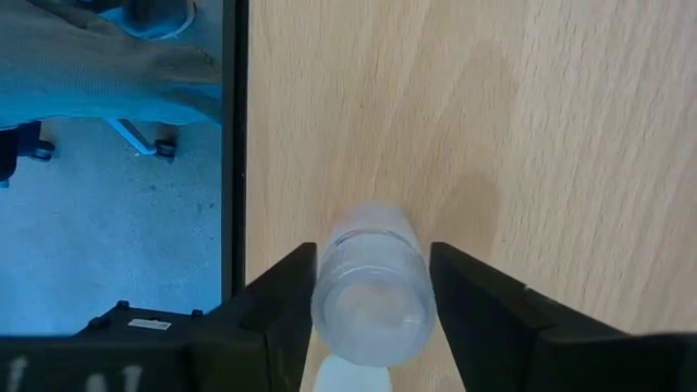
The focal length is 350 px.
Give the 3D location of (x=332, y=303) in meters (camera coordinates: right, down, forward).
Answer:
(-0.004, 0.026, 0.087)

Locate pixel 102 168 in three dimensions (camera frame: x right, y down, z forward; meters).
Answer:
(-0.759, -0.089, 1.084)

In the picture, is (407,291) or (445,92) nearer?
(407,291)

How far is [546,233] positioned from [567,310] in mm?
83

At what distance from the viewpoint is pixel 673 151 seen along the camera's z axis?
0.128 meters

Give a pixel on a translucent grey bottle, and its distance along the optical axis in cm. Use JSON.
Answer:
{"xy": [370, 289], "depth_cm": 8.7}

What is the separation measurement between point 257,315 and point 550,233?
12.3 cm

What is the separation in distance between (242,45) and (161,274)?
1.213 meters

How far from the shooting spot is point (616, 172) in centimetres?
13.2

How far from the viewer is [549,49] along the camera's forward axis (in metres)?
0.126

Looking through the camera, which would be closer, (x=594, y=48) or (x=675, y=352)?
(x=675, y=352)

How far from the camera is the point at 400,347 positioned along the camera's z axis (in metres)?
0.089

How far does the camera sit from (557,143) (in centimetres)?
13.2

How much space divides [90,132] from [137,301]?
0.569 m

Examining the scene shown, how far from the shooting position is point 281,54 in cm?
13.6

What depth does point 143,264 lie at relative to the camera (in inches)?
45.50

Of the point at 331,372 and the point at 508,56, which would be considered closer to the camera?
the point at 508,56

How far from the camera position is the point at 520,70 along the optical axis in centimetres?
12.8
